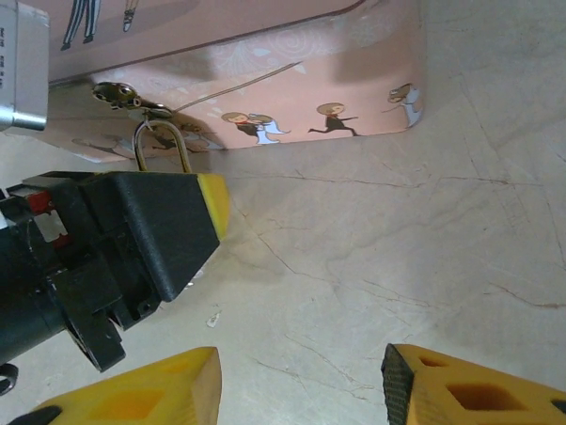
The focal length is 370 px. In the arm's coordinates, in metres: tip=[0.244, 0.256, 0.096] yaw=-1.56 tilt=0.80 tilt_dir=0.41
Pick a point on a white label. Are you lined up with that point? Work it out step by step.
White label: pixel (19, 66)
Where the gripper would land if it went straight down: (371, 348)
Error right in the picture ≈ -0.090 m
Error up in the picture ≈ 0.096 m
Picture right, in the arm's axes = (cos(yaw), sin(yaw)) = (cos(-1.56), sin(-1.56)) = (0.011, -1.000)
Picture up, in the arm's axes = (-sin(yaw), cos(yaw)) = (1.000, 0.011)
Move = error right * picture right + error up * picture up = -0.090 * (0.011, -1.000) + 0.096 * (1.000, 0.011) = (0.095, 0.091) m
New position = tip + move = (0.244, 0.256) + (0.095, 0.091) = (0.339, 0.347) m
Distance to move = sqrt(0.095^2 + 0.091^2) = 0.132 m
Lined up (within 0.02 m)? 0.132 >= 0.02, so no
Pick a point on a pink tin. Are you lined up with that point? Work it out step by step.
Pink tin: pixel (310, 104)
Where the gripper would land if it went straight down: (371, 348)
Error right in the picture ≈ -0.012 m
Error up in the picture ≈ 0.104 m
Picture right, in the arm's axes = (cos(yaw), sin(yaw)) = (cos(-1.56), sin(-1.56)) = (0.011, -1.000)
Picture up, in the arm's axes = (-sin(yaw), cos(yaw)) = (1.000, 0.011)
Move = error right * picture right + error up * picture up = -0.012 * (0.011, -1.000) + 0.104 * (1.000, 0.011) = (0.104, 0.013) m
New position = tip + move = (0.244, 0.256) + (0.104, 0.013) = (0.348, 0.269) m
Distance to move = sqrt(0.104^2 + 0.013^2) = 0.105 m
Lined up (within 0.02 m)? 0.105 >= 0.02, so no
